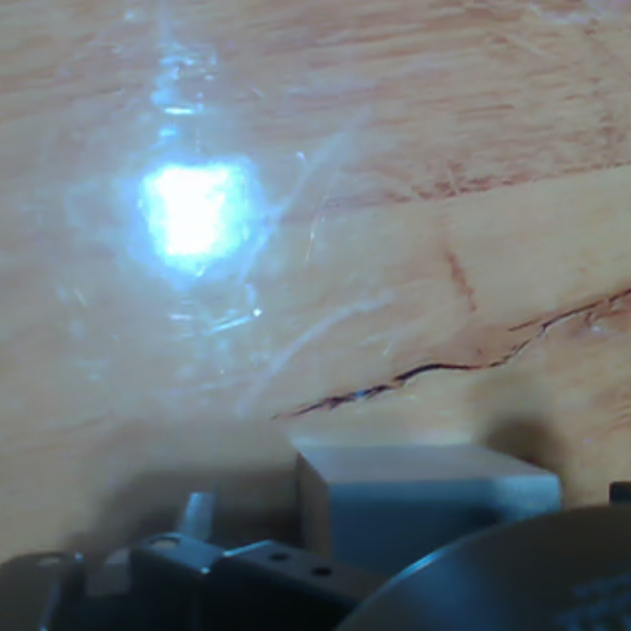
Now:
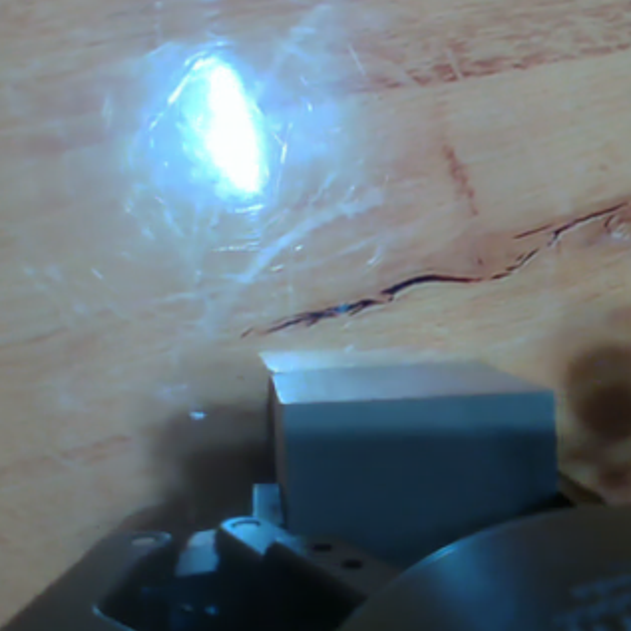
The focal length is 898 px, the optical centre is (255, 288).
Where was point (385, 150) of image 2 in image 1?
[394, 255]
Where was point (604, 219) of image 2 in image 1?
[584, 315]
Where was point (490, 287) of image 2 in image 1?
[488, 374]
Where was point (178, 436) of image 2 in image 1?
[214, 512]
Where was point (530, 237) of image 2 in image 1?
[522, 330]
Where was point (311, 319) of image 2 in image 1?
[332, 403]
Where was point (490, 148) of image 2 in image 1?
[485, 253]
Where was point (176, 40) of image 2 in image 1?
[213, 162]
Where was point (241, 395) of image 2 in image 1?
[273, 472]
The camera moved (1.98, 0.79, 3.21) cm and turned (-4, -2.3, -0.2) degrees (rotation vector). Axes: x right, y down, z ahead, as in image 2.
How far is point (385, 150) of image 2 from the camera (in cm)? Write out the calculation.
Match in image 1: (394, 255)
Lens distortion: small
With the camera's turn undone = (394, 255) rotated by (4, 2.3, 0.2) degrees = (432, 192)
Shift in x = 432 − 385 = 47 px
Pixels from centre = 432 − 255 = 177 px
Depth = (focal length × move right − pixels from centre × move ahead) / shift = (898 × 1.98 − 177 × 3.21) / 47 = (1778.04 − 568.17) / 47 = 1209.87 / 47 = 25.7 cm
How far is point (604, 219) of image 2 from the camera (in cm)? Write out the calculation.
Match in image 1: (584, 315)
Lens distortion: small
With the camera's turn undone = (584, 315) rotated by (4, 2.3, 0.2) degrees = (626, 253)
Shift in y = 253 − 219 = 34 px
Pixels from centre = 253 − 288 = -35 px
Depth = (focal length × move down − pixels from centre × move ahead) / shift = (898 × 0.79 − (-35) × 3.21) / 34 = (709.42 − (-112.35)) / 34 = 821.77 / 34 = 24.2 cm
